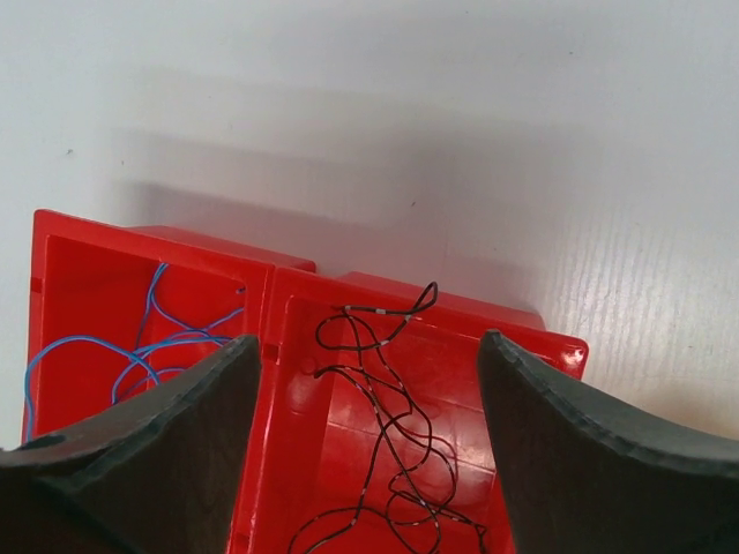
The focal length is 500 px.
1. Distance from the surface at column 129, row 266 to the surface at column 236, row 171? Use a full sentence.
The distance of the surface at column 236, row 171 from the surface at column 129, row 266 is about 3.1 inches.
2. Work out how far the surface at column 663, row 369 is from the surface at column 119, row 336. Use a full sentence.
The distance from the surface at column 663, row 369 to the surface at column 119, row 336 is 11.3 inches.
3. the depth at the surface at column 129, row 266? Use a full sentence.
The camera is separated from the surface at column 129, row 266 by 10.9 inches.
4. Is the surface at column 448, row 346 less than 6 inches from the camera? Reply YES or NO.
NO
5. how far away is the surface at column 663, row 369 from the camera in this shot
Use a full sentence.
The distance from the camera to the surface at column 663, row 369 is 9.3 inches.
6. Camera distance of the surface at column 378, row 192? Use a full sentence.
In camera coordinates, the surface at column 378, row 192 has a depth of 10.1 inches.
7. Which has more distance from the camera: the surface at column 524, row 238 or the surface at column 119, row 336? Use a full sentence.
When the surface at column 119, row 336 and the surface at column 524, row 238 are compared by camera distance, the farther is the surface at column 119, row 336.
